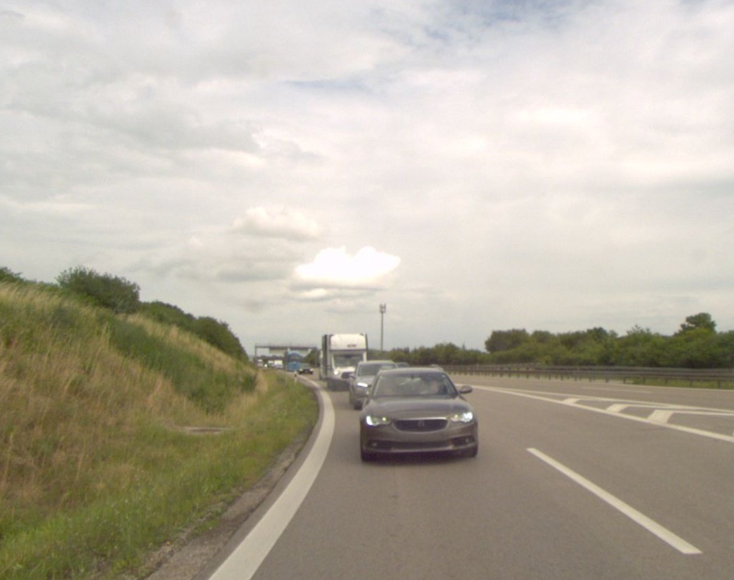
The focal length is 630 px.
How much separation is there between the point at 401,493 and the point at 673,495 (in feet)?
10.9

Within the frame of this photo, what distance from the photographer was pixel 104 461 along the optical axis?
12.0 meters

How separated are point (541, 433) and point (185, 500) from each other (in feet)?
26.9

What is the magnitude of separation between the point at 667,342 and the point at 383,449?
63437 millimetres

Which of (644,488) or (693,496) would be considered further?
(644,488)

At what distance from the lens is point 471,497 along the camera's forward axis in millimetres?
7379

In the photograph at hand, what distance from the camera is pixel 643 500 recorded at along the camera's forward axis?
6814 millimetres

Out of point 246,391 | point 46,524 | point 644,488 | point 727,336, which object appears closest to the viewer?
point 644,488

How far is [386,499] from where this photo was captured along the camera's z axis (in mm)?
7497

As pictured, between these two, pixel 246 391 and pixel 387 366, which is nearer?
pixel 387 366

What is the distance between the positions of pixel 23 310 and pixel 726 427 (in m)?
19.3

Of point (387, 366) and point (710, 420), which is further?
point (387, 366)

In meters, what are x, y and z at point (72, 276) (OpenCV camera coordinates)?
(-27.56, -0.89, 62.92)

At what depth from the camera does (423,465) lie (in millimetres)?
9726

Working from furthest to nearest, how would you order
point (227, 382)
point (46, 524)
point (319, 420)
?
point (227, 382), point (319, 420), point (46, 524)

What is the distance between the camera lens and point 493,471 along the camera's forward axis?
29.7 ft

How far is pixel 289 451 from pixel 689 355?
54012mm

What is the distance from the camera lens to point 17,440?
1095 centimetres

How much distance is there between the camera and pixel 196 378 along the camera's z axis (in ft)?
85.7

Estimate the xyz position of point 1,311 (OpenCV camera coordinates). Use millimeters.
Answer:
(-9629, 688, 17675)

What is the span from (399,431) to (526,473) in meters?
1.98

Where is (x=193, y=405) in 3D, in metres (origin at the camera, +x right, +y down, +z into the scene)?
(-5.90, 4.07, 22.00)

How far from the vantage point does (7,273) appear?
3722 cm
